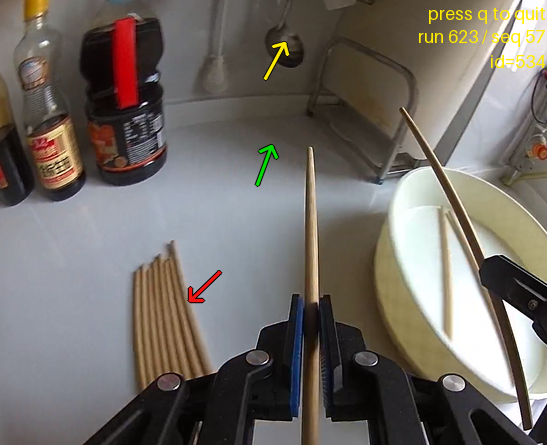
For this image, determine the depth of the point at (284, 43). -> 13.5 inches
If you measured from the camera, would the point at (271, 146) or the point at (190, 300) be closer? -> The point at (190, 300)
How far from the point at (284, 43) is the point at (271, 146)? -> 6.2 inches
